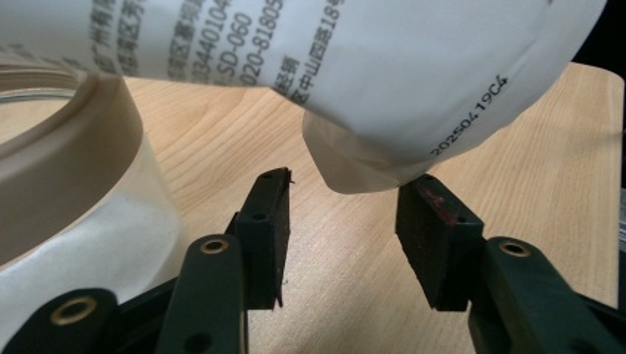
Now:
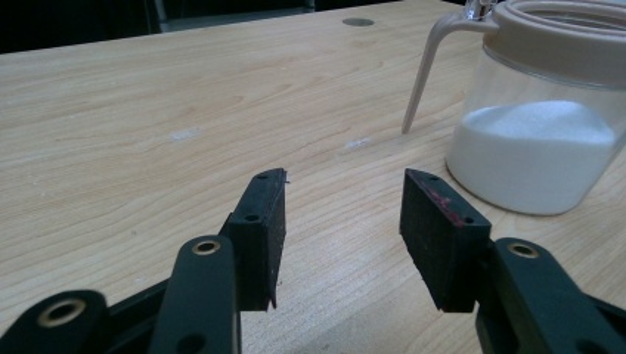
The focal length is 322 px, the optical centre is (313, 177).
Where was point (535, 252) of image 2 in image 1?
on the gripper
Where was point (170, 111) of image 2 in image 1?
out of view
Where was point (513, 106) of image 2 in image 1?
out of view
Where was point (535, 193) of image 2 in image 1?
out of view
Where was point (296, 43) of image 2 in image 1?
out of view
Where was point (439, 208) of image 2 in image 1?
on the gripper
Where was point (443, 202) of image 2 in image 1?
on the gripper
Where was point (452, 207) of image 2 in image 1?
on the gripper
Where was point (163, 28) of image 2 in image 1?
out of view
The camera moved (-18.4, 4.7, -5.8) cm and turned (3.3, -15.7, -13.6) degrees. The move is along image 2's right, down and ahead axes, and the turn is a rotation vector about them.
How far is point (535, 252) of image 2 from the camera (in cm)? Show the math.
Match in image 1: it moves with the camera, so can't triangulate
Depth ≈ 6.7 cm
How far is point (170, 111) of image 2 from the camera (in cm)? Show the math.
Match in image 1: out of view, so can't triangulate
Depth ≈ 26.2 cm
